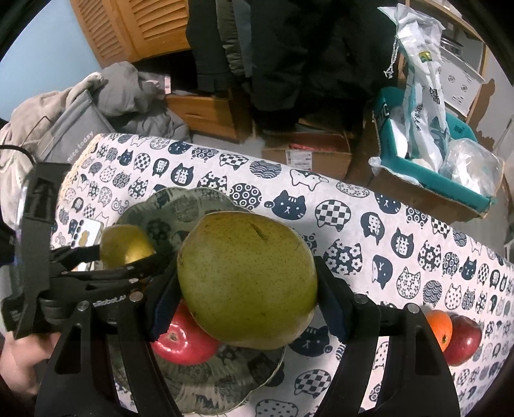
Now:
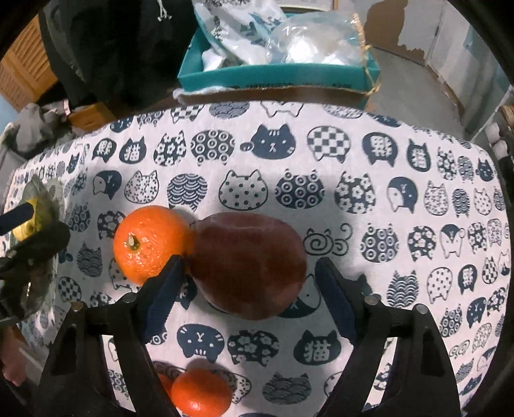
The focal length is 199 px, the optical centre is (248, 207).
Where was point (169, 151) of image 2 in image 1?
[428, 258]
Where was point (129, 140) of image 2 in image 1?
[397, 229]
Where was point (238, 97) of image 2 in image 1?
[419, 192]
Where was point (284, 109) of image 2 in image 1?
[476, 248]
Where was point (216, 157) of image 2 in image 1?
[449, 272]
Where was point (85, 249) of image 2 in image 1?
hidden
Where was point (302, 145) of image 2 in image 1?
[476, 273]
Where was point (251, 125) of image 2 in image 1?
[465, 255]
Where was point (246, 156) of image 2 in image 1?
[459, 275]
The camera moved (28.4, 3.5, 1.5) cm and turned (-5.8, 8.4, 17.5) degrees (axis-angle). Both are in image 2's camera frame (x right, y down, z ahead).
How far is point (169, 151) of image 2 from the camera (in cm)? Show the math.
Match in image 1: (428, 258)
Lens distortion: too large to triangulate
Estimated depth: about 18.3 cm
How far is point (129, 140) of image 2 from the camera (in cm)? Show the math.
Match in image 1: (397, 229)
Lens distortion: too large to triangulate
Estimated depth: about 19.2 cm
